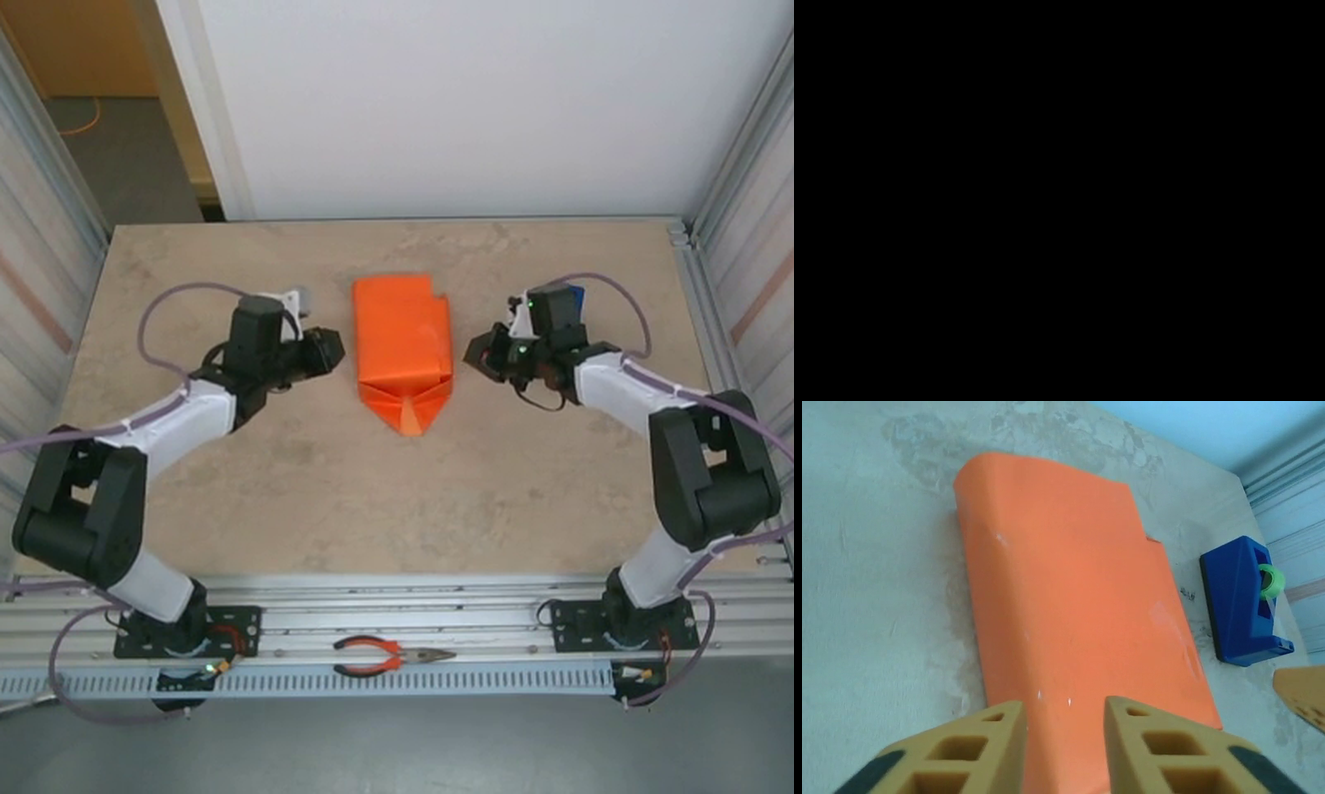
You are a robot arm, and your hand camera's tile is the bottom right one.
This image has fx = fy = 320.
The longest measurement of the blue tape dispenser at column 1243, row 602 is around 155 millimetres.
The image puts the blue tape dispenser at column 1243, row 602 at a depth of 382 millimetres.
